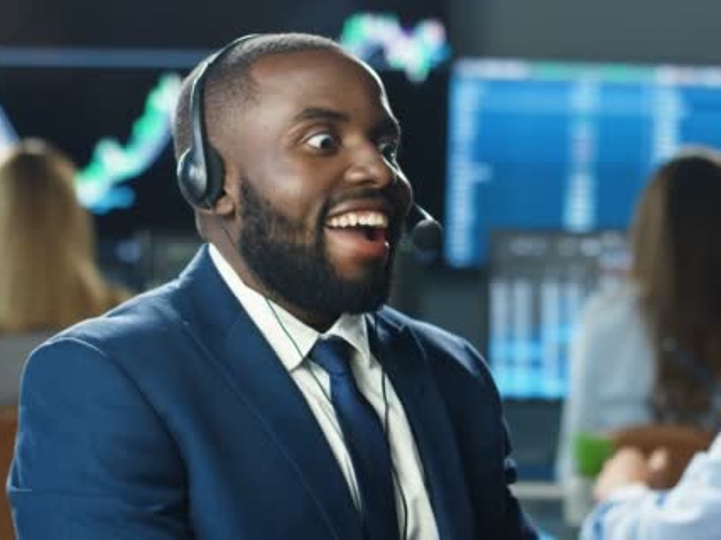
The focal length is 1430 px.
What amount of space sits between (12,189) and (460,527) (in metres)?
1.76

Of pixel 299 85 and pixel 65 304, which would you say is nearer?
pixel 299 85

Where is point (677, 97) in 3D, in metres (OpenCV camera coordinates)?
(0.91, -0.50, 4.08)

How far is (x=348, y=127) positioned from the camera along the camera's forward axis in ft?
3.83

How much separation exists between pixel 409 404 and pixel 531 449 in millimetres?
2249

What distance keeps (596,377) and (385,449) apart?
1.78m

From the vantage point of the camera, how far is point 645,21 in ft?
13.8

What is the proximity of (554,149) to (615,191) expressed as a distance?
0.72 feet

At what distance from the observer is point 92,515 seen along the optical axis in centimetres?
109

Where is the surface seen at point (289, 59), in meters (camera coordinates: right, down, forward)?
(-0.06, -0.17, 1.17)

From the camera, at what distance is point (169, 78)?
4.09m

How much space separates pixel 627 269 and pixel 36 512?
2147 millimetres

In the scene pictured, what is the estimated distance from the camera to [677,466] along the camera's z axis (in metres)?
2.18

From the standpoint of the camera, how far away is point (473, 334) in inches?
166

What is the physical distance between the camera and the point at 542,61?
13.6 feet

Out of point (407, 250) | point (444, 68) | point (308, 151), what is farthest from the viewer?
point (444, 68)

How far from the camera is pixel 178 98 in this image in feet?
4.33

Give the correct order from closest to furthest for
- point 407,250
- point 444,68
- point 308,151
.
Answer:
point 308,151, point 407,250, point 444,68

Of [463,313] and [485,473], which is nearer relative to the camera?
[485,473]

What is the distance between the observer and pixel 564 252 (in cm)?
339

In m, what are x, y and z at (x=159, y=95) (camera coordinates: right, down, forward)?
(-0.57, -0.50, 4.10)

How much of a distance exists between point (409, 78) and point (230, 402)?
2.98 m

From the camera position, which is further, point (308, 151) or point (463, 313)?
point (463, 313)
